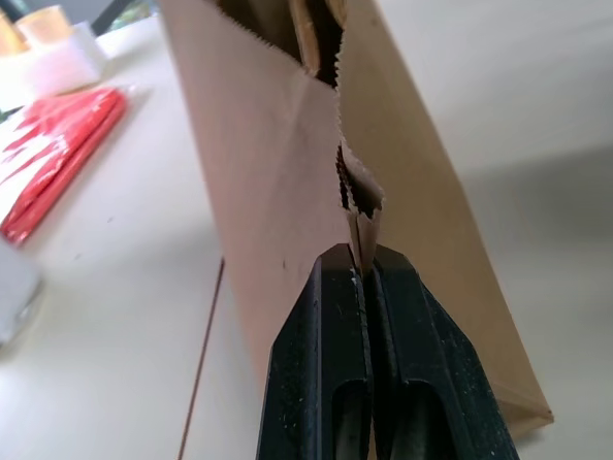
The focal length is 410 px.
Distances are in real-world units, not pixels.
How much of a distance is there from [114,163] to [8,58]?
0.241 meters

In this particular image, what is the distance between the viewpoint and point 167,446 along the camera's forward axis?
19.5cm

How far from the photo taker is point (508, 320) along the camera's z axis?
0.172m

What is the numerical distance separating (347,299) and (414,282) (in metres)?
0.013

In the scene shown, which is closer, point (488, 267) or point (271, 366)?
point (271, 366)

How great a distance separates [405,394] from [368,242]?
0.028m

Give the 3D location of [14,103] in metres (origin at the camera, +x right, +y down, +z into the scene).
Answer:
(-0.359, -0.156, 0.501)

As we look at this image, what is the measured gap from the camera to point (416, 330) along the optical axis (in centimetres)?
6.4

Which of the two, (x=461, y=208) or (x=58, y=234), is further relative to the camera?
(x=58, y=234)

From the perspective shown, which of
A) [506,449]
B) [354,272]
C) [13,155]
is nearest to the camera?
[506,449]

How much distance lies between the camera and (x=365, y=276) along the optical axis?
0.077 meters

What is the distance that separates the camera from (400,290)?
7.0 cm

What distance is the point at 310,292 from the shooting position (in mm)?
72

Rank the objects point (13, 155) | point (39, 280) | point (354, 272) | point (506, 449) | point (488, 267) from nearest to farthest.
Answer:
point (506, 449), point (354, 272), point (488, 267), point (39, 280), point (13, 155)

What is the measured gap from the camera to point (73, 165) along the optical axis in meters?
0.387

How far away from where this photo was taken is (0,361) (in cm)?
27.2

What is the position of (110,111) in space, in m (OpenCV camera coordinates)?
(-0.206, -0.125, 0.429)

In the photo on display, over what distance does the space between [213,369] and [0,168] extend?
0.338m

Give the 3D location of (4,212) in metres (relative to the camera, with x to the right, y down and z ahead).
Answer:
(-0.258, -0.015, 0.347)

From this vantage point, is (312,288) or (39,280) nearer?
(312,288)

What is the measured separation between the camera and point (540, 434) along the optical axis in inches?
5.81
